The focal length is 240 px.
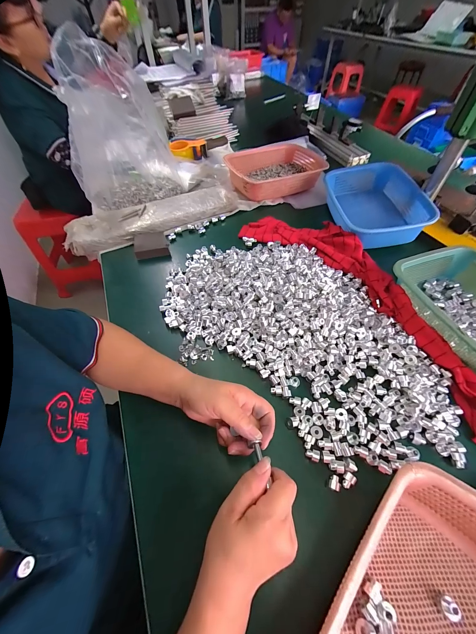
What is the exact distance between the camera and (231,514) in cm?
22.9

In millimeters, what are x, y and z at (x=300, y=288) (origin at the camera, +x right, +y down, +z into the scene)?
(120, -54, 459)

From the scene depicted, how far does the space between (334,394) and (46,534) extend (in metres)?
0.366

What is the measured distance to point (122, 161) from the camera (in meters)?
0.722

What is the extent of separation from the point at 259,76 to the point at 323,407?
6.558ft

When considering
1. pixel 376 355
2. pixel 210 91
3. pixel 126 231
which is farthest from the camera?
pixel 210 91

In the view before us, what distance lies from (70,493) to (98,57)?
0.727 metres

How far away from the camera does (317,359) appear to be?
410mm

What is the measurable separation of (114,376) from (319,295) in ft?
1.245

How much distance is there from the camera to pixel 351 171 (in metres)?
0.681

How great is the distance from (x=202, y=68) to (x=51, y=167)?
756 millimetres

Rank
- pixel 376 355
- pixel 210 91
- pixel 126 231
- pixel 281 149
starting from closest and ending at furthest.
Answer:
pixel 376 355
pixel 126 231
pixel 281 149
pixel 210 91

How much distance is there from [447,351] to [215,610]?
0.454 m

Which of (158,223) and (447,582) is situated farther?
(158,223)

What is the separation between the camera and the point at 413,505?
0.299m

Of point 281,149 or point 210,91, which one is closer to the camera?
point 281,149

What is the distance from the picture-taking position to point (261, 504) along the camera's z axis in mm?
228

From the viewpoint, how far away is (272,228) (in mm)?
627

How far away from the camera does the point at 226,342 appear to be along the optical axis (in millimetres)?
434

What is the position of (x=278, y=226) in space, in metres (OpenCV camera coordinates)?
(0.108, -0.239, 0.625)

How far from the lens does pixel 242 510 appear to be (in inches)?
9.04

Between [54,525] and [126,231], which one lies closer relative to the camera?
[54,525]

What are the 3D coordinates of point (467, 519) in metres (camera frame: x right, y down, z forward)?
(0.257, 0.227, 0.266)
